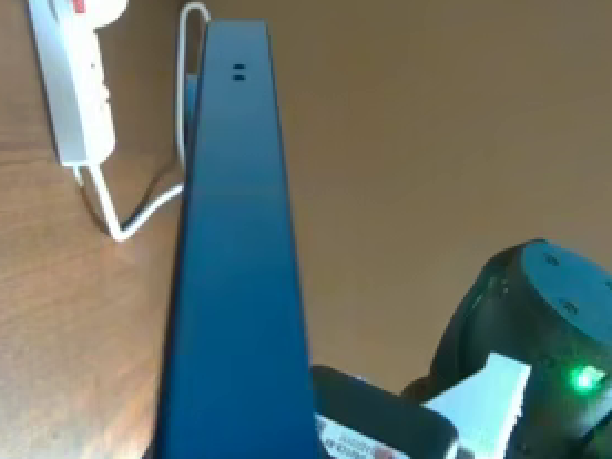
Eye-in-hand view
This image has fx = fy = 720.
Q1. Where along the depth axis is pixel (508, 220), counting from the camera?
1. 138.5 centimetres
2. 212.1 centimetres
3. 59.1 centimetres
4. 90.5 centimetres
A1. 4.

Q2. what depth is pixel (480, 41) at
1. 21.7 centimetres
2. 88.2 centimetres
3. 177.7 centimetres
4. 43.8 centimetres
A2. 2.

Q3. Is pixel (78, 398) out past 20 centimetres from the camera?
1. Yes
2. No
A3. 1.

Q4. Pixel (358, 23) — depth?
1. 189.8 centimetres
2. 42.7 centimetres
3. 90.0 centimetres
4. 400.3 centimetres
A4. 3.

